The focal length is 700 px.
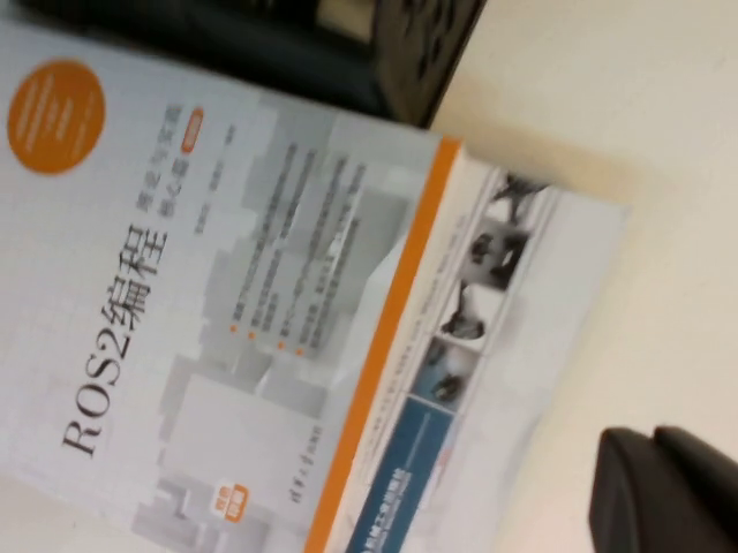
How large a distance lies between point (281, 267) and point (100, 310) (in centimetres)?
8.3

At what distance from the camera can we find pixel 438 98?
0.327 meters

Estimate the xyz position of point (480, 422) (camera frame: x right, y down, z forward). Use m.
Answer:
(0.046, 0.053, 0.284)

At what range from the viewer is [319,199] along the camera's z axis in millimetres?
282

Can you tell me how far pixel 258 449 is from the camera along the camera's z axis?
0.283 meters

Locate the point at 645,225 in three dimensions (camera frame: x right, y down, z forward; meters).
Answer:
(0.121, -0.029, 0.306)

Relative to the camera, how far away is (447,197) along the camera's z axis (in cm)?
29.3

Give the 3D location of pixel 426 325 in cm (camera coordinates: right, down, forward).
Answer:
(2.5, 1.4, 29.2)

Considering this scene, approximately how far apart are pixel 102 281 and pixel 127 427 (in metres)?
0.063

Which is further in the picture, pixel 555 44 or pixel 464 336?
pixel 555 44

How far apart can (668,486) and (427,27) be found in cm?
22.6

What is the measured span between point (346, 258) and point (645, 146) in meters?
0.142

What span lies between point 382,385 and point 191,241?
100 millimetres

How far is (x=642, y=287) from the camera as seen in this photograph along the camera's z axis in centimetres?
30.4

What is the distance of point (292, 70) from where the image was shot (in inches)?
11.29

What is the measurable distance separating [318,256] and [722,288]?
170 millimetres

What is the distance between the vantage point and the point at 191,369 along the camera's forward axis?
0.950ft

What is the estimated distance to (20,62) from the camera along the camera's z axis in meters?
0.324

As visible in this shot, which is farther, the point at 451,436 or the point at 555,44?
the point at 555,44

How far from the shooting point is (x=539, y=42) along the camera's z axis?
0.322 meters
